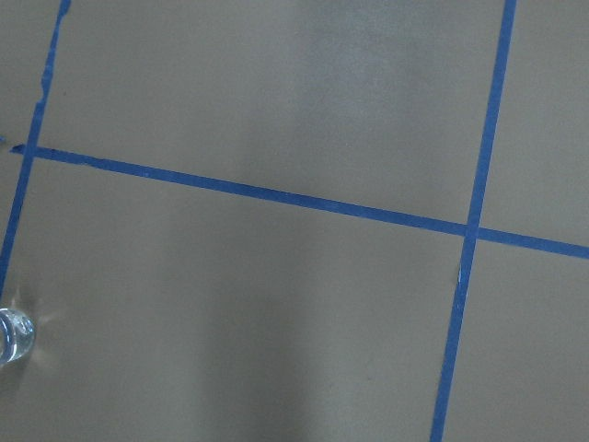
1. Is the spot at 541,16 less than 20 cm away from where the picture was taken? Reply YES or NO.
NO
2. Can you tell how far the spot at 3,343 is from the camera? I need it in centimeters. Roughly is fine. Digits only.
34
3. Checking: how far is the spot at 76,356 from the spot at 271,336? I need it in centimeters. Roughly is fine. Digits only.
17
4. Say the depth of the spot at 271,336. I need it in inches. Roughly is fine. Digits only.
14
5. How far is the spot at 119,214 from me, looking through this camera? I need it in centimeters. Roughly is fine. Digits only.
38
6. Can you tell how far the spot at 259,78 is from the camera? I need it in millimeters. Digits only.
382
